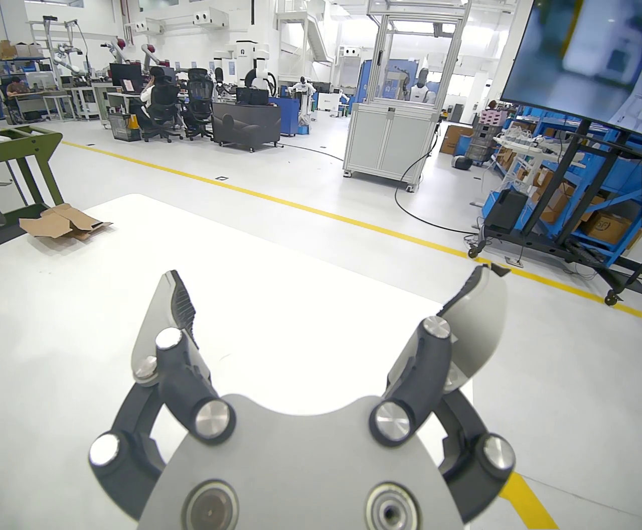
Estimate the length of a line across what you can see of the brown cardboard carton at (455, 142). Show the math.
Real size: about 58.9 cm
Opposite edges: (452, 154), (461, 126)
Apparent size = sqrt((461 - 452)^2 + (154 - 126)^2) = 29 px
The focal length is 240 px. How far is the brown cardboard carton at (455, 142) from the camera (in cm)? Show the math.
Depth = focal length * real size / apparent size = 240 * 58.9 / 29 = 487.4 cm
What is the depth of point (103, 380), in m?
0.31
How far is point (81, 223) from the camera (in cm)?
54.8
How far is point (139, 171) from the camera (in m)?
2.43
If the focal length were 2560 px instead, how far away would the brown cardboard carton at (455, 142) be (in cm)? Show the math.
Depth = focal length * real size / apparent size = 2560 * 58.9 / 29 = 5199.4 cm
